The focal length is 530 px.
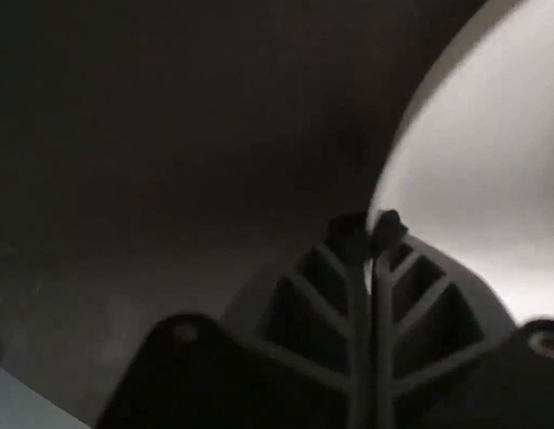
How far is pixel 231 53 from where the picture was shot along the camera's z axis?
0.370 feet

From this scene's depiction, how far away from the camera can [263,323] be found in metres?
0.088

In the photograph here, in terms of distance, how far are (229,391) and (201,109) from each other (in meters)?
0.071

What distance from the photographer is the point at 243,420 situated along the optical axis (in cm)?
7.0

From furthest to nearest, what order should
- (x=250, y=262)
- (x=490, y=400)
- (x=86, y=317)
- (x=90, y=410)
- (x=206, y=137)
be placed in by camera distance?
(x=90, y=410), (x=86, y=317), (x=250, y=262), (x=206, y=137), (x=490, y=400)

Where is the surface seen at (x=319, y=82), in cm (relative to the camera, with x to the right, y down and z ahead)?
(0.9, -2.9, 11.7)

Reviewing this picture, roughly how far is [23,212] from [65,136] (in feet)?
0.121

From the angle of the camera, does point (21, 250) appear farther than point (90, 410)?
No

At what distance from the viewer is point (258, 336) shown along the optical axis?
0.086 metres

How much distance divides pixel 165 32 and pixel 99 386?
0.615 ft

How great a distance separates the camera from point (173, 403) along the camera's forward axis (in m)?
0.072

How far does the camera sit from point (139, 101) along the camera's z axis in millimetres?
125

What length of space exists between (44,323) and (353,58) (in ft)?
0.521

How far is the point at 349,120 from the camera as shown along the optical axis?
0.125 meters

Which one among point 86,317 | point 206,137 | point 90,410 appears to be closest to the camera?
point 206,137

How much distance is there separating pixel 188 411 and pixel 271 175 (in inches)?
3.13

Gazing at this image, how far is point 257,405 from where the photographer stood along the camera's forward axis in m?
0.072

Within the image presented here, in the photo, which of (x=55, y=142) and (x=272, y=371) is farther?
(x=55, y=142)

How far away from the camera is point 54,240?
0.167m

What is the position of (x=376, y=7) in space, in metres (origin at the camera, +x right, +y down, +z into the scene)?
(0.020, -0.042, 0.101)

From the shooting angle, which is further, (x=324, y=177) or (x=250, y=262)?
(x=250, y=262)

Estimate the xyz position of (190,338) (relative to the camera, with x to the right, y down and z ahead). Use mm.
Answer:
(-13, 18, 82)
